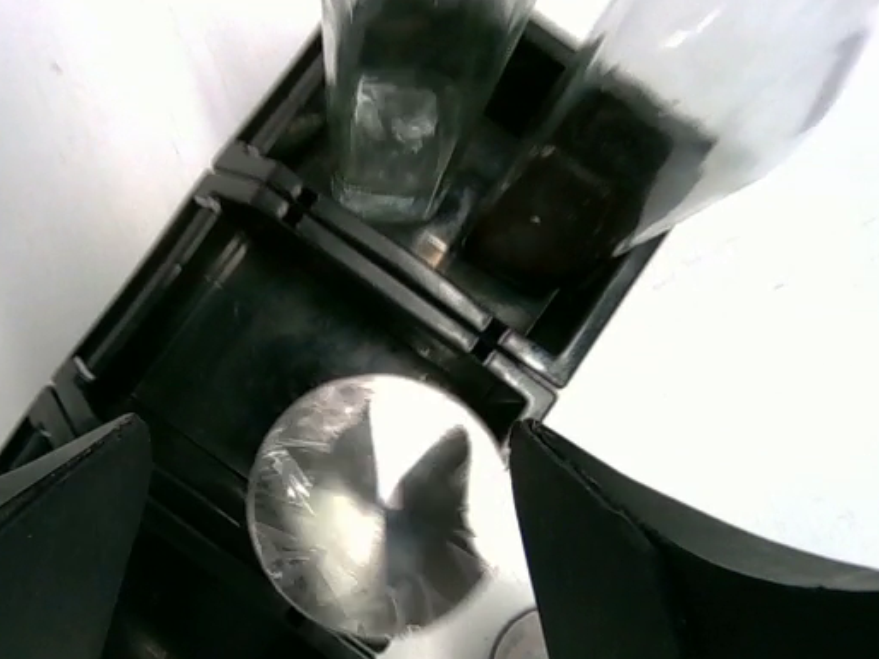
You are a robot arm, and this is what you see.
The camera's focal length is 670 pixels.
### distance left right from fingers to the black divided tray at pixel [375, 278]? Measure in mm.
right by 12 mm

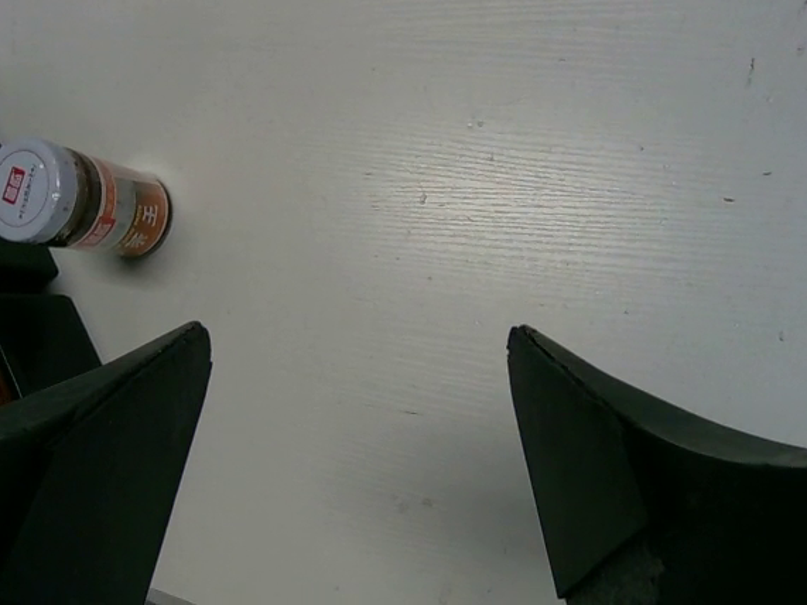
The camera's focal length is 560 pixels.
### distance left right from fingers to the small jar at pixel [71, 198]? Measure in mm.
left by 171 mm

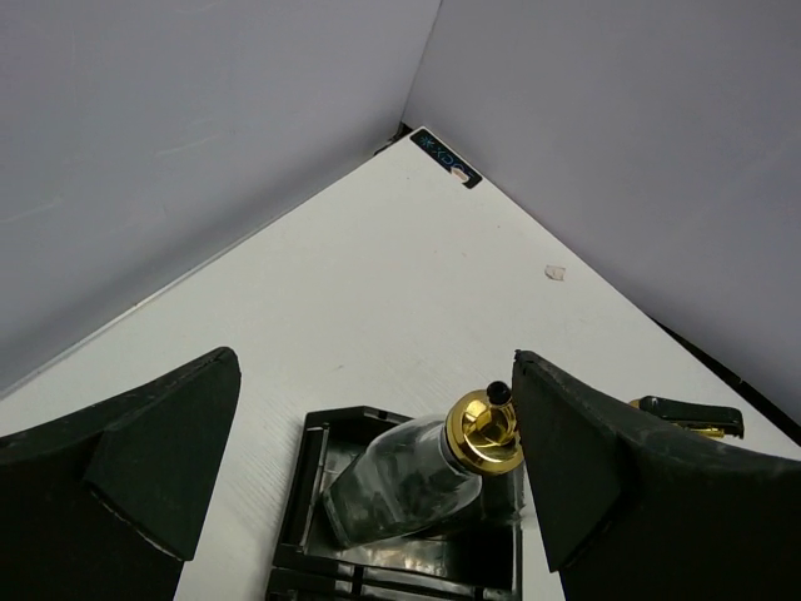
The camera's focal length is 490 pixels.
### distance left right from fingers to the gold spout at pixel [483, 435]? Measure in mm.
right by 42 mm

